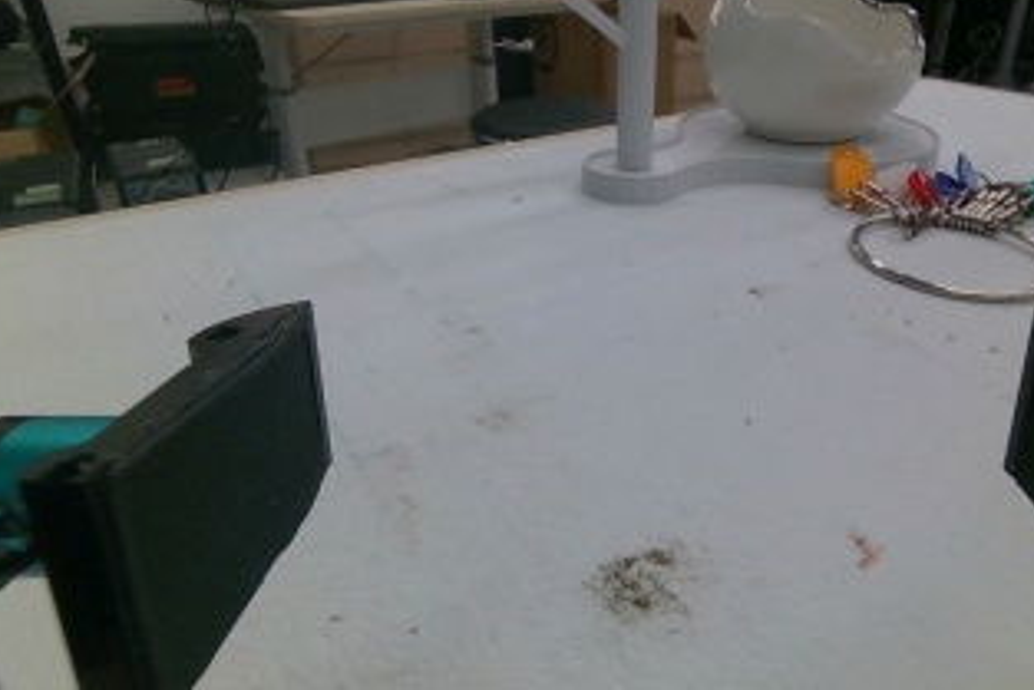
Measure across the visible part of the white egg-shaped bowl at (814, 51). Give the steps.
True size ≈ 12.4 cm
Opposite edges: (710, 11), (897, 102)
Apparent size = √((897 − 710)² + (102 − 11)²) = 208 px
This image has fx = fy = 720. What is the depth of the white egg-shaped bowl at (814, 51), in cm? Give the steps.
Depth = focal length × true size ÷ apparent size = 720 × 12.4 ÷ 208 = 42.9 cm
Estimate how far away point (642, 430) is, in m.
0.204
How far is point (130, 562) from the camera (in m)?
0.051
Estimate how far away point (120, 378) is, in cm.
22.6
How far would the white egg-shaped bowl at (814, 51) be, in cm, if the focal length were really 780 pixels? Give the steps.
Depth = focal length × true size ÷ apparent size = 780 × 12.4 ÷ 208 = 46.5 cm
